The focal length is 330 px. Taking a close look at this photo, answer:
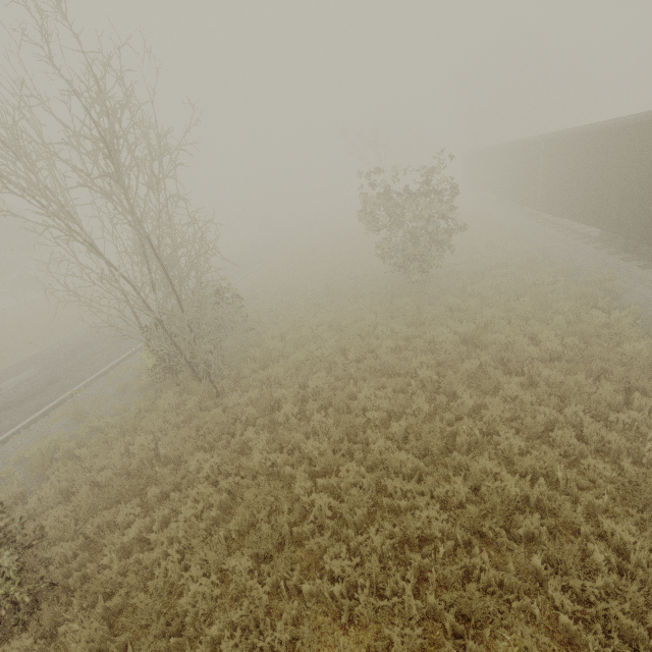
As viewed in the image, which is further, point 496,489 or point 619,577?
point 496,489

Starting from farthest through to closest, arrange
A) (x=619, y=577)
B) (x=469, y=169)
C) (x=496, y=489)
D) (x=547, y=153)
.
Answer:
(x=469, y=169), (x=547, y=153), (x=496, y=489), (x=619, y=577)

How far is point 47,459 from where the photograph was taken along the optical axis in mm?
8625

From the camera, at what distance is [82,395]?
40.2ft

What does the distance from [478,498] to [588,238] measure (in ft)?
53.1

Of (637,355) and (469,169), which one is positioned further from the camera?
(469,169)

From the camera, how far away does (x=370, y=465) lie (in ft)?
22.6

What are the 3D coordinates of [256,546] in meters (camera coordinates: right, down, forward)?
(-1.27, 4.00, 5.91)

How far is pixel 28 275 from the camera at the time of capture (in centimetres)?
3122

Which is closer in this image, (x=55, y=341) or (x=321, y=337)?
(x=321, y=337)

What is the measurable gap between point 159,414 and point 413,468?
24.0 feet

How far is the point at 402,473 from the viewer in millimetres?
6633

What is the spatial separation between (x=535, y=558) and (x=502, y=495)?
1.04m

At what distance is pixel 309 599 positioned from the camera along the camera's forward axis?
4914mm

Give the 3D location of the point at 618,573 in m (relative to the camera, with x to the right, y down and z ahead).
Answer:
(4.10, 3.46, 4.56)

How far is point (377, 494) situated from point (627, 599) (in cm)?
360

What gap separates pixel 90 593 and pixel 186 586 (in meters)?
1.66

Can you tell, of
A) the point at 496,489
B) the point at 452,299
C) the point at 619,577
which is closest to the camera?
the point at 619,577

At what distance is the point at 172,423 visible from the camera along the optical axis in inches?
372

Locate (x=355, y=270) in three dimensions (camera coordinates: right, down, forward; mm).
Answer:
(1719, -3286, 19297)

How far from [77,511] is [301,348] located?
724cm

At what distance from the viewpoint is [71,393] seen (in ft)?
40.4
